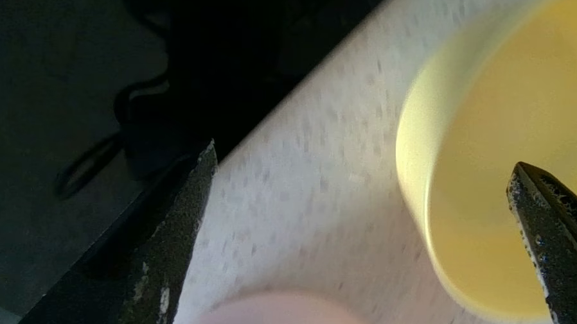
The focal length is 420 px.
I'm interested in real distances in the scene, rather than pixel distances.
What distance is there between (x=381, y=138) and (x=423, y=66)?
0.033 meters

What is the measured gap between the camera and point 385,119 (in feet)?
0.547

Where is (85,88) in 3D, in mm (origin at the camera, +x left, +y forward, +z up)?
(61, 134, 22)

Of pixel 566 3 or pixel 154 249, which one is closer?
pixel 154 249

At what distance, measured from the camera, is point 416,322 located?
8.42 inches

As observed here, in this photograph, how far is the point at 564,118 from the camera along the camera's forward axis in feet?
0.589

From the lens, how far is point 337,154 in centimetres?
16.6

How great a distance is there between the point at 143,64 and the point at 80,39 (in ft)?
0.059

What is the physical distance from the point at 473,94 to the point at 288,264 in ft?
0.349

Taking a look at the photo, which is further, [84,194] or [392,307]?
[392,307]

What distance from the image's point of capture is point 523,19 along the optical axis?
6.23 inches

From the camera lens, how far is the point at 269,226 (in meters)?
0.168

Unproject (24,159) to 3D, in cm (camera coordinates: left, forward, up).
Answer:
(8.1, 13.6, 0.1)

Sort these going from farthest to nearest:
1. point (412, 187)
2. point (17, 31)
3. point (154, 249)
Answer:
point (412, 187)
point (17, 31)
point (154, 249)

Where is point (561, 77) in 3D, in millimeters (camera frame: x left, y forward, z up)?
(-119, 174, 37)

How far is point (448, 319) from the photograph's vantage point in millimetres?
222

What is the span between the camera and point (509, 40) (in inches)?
6.53

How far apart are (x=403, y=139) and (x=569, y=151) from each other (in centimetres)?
8.3

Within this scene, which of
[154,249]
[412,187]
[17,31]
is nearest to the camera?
[154,249]

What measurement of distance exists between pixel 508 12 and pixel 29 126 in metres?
0.176

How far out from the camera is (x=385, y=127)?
16.8cm

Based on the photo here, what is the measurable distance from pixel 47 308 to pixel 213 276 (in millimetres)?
104
